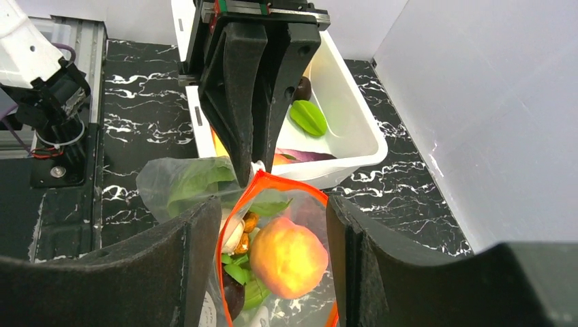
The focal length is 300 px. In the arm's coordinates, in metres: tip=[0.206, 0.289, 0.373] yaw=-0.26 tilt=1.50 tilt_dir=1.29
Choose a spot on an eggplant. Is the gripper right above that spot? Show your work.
Eggplant: at (234, 289)
Going straight down, the gripper lands at: (207, 314)
Error right in the picture ≈ 0.008 m
Error up in the picture ≈ -0.006 m (measured parallel to the ground, though from here the point appears above the landing spot)
Picture right, in the arm's axes = (cos(yaw), sin(yaw)) = (cos(-0.26), sin(-0.26)) = (0.966, -0.257)
Picture up, in the arm's axes = (-sin(yaw), cos(yaw)) = (0.257, 0.966)
Move = error right × picture right + error up × picture up = 0.008 × (0.966, -0.257) + (-0.006) × (0.257, 0.966) = (0.006, -0.008) m
New position = tip + move = (0.206, 0.289) + (0.006, -0.008) = (0.212, 0.281) m
Length of the move = √(0.006² + (-0.008)²) = 0.010 m
Lined up (within 0.02 m)? 0.010 < 0.02, so yes
